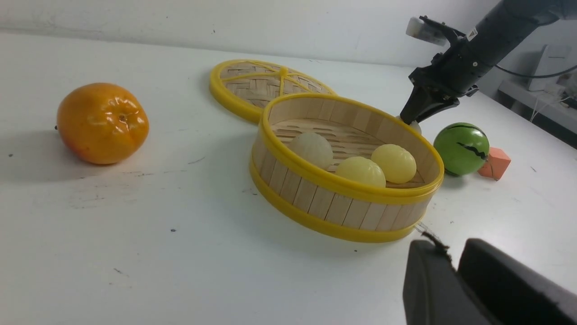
closer: the surface at (67,175) or the surface at (170,149):
surface at (67,175)
estimated 3D distance, the surface at (170,149) to the surface at (480,136) (cm):
43
the surface at (550,218) rearward offset from the surface at (29,185) (cm):
23
